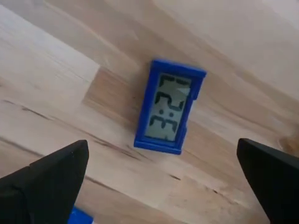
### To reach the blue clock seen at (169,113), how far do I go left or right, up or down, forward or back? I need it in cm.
0.5 to the right; 0.2 up; 4.2 forward

